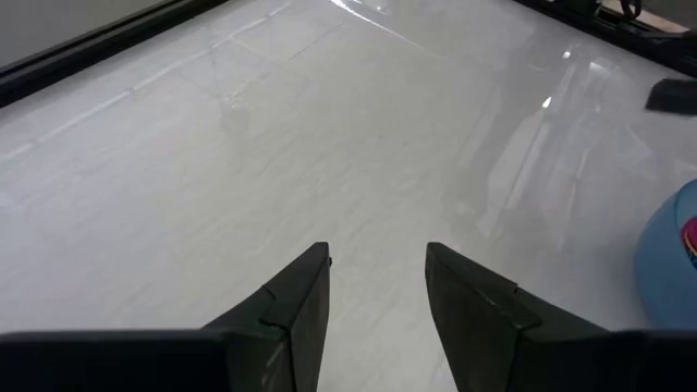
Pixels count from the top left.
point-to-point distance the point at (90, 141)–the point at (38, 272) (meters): 0.11
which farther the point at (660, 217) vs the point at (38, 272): point at (660, 217)
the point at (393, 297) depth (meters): 0.25
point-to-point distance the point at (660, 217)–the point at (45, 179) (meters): 0.47
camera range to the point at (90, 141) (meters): 0.29
